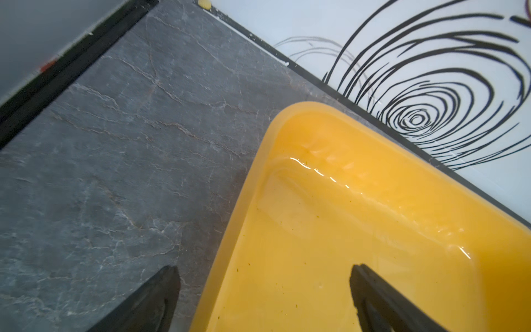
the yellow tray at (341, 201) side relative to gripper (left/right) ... Right
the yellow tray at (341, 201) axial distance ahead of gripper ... 4 in
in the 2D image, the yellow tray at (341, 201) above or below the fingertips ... Above
